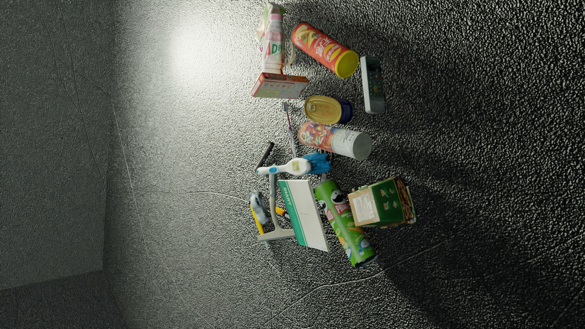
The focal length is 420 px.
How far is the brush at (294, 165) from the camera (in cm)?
123.2
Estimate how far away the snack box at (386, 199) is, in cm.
97.5
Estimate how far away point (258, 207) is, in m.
1.424
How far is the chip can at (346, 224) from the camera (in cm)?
109.1
